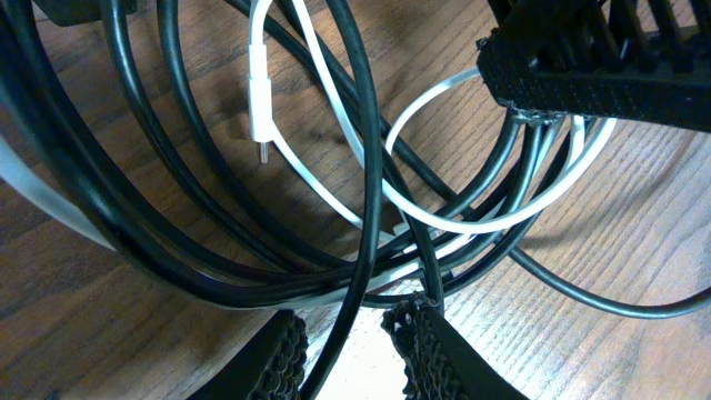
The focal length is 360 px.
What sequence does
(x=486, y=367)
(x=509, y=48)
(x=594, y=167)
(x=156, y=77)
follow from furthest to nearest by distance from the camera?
(x=594, y=167), (x=156, y=77), (x=509, y=48), (x=486, y=367)

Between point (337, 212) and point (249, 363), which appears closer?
point (249, 363)

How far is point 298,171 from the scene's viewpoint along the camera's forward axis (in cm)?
11.6

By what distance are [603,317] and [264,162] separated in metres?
0.17

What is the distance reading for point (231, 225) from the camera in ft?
0.36

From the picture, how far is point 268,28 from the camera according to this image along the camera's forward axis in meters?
0.12

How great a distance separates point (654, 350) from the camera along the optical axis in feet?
0.58

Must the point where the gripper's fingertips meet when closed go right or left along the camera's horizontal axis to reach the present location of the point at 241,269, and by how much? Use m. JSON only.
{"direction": "left", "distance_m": 0.034}

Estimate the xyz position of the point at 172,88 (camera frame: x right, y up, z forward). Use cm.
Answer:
(-5.6, 3.4, 10.7)

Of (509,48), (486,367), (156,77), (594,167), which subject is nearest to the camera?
(486,367)

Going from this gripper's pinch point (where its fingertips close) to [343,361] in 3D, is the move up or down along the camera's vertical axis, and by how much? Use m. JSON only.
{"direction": "down", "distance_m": 0.022}

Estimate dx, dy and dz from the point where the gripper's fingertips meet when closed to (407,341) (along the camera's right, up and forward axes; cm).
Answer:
(1.5, -0.6, 0.5)

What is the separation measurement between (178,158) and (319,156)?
1.70 inches

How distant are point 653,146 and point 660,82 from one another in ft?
0.49

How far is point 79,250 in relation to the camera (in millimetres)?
99

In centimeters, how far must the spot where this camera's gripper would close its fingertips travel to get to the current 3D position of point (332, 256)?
3.3

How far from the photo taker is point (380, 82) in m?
0.13

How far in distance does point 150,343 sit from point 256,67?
8.6 cm

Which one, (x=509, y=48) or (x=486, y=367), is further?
(x=509, y=48)

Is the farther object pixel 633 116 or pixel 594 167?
pixel 594 167

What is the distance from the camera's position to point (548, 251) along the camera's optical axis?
155 mm

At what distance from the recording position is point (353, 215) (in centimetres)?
12.1

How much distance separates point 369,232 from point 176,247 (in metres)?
0.06

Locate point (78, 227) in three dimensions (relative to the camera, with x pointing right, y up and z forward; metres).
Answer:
(-0.076, -0.007, 0.097)

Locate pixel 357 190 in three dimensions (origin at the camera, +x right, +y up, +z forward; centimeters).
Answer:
(0.0, 0.4, 12.6)

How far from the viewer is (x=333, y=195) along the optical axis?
4.86 inches
